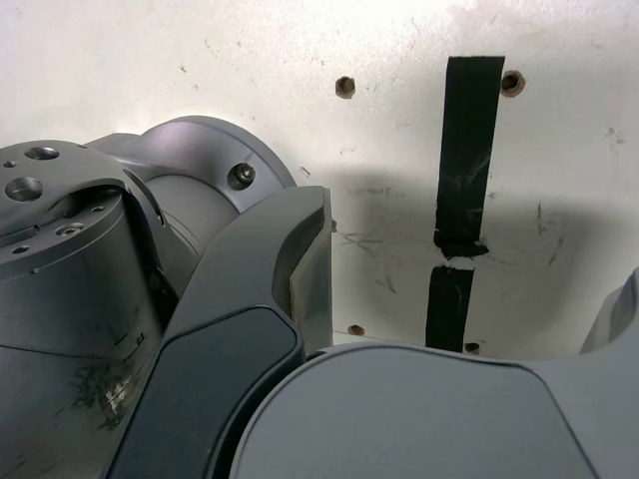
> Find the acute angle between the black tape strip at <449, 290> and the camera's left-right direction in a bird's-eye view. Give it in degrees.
86
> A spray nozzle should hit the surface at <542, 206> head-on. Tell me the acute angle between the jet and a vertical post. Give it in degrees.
0
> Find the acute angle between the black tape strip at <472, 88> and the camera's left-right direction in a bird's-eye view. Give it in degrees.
83
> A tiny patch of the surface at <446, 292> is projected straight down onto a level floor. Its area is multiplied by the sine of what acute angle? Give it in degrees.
90
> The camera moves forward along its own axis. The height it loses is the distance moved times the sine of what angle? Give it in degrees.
55
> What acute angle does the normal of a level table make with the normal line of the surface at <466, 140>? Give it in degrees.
0
